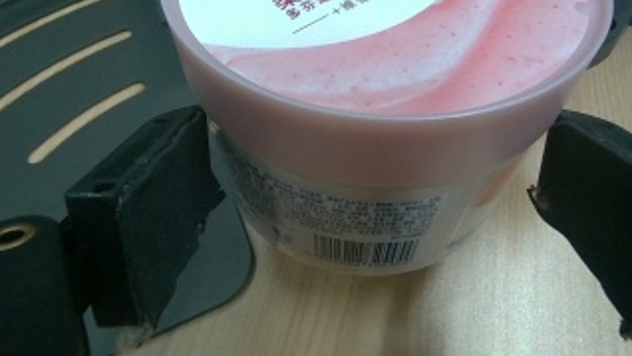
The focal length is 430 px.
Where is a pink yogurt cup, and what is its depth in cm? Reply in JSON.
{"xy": [386, 6], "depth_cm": 7.6}
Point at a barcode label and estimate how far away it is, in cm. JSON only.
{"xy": [360, 253], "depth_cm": 9.3}
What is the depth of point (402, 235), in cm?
8.7
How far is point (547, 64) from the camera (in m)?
0.07
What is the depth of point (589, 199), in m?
0.08
